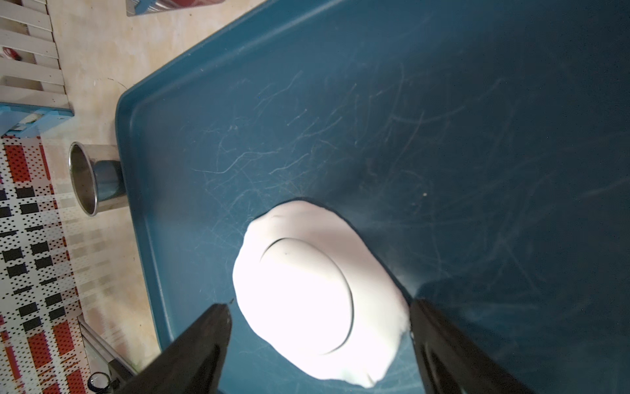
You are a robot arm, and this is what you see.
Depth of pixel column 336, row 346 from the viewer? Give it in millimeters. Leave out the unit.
120

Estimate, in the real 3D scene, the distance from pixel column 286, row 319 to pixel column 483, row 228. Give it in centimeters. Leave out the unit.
11.4

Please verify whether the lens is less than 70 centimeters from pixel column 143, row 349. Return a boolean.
true

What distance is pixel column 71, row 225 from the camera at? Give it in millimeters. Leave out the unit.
414

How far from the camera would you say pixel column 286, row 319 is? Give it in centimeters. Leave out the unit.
13.5

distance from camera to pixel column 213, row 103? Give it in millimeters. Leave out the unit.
149

